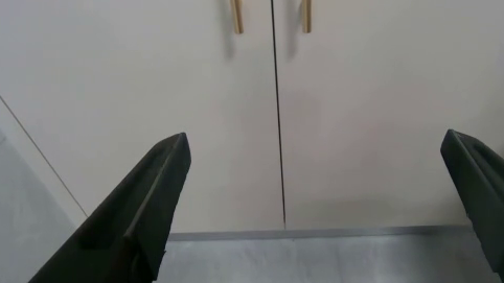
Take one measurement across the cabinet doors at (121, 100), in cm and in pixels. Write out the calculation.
Real span ≈ 35.9 cm
Edges: (5, 100), (276, 100)
Span in the image = 276 - 5 = 271 px
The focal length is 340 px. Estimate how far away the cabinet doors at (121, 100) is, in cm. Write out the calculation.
Distance from the camera = focal length · real span / span in the image = 340 · 35.9 / 271 = 45.0 cm
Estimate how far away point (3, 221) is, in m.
0.479
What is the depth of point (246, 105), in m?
0.461
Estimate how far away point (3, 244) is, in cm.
47.9
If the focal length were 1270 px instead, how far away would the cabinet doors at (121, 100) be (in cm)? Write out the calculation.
Distance from the camera = focal length · real span / span in the image = 1270 · 35.9 / 271 = 168.2 cm
